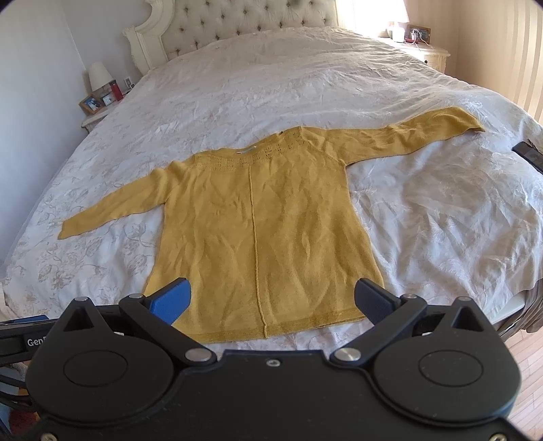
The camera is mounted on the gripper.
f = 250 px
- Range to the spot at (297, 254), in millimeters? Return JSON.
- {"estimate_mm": 380}
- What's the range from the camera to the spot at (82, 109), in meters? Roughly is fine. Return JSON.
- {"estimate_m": 1.41}
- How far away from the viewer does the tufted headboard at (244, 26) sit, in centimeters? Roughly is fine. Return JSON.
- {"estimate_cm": 135}
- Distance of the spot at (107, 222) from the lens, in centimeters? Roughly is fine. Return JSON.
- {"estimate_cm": 50}
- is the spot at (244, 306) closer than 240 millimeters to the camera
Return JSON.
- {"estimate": false}
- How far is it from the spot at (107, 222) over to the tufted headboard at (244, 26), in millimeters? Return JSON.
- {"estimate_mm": 1617}
